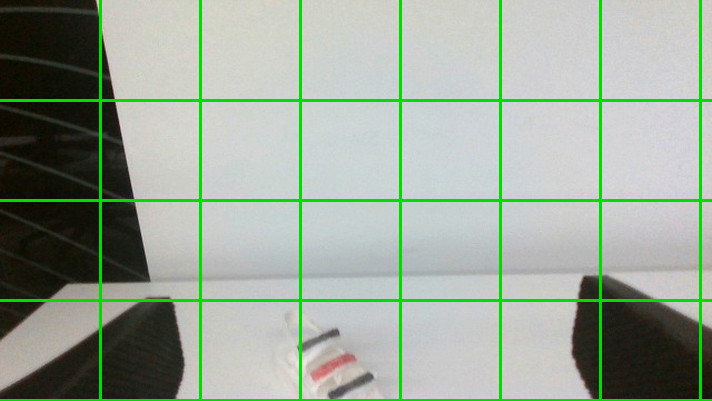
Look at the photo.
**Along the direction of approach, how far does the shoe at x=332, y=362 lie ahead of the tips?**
21 centimetres

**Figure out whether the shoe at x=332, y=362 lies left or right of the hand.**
left

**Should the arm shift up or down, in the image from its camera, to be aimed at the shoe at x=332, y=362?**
down

